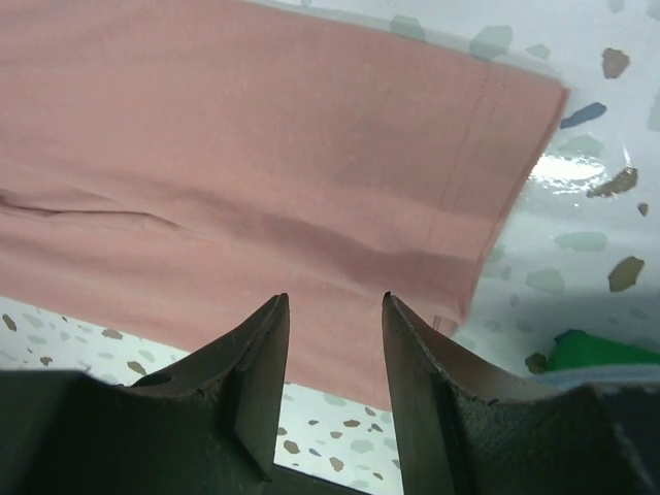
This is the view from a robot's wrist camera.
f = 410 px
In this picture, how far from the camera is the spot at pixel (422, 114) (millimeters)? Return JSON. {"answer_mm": 174}
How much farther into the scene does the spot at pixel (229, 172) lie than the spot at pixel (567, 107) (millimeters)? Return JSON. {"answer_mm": 56}
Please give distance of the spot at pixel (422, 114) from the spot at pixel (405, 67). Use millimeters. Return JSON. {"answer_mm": 21}
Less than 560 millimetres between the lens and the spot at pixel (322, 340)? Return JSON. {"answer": true}
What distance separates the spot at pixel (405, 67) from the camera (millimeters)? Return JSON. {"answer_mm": 166}
